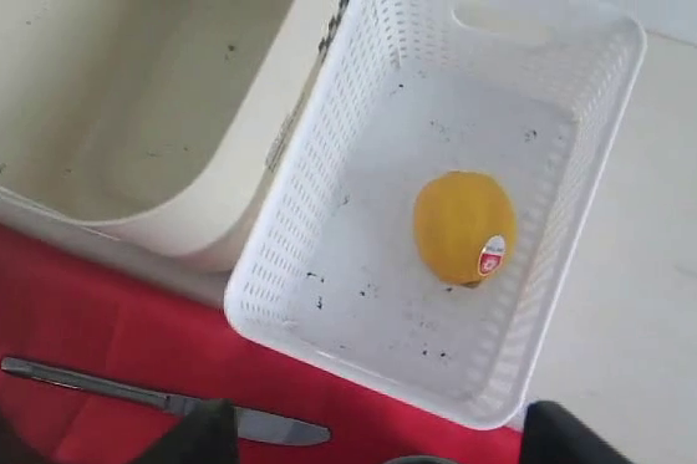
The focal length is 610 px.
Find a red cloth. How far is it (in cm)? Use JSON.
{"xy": [54, 307], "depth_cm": 38.6}
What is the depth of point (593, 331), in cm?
36.2
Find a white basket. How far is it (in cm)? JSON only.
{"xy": [508, 90], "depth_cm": 39.0}
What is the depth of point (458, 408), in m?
0.282
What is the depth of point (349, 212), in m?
0.387
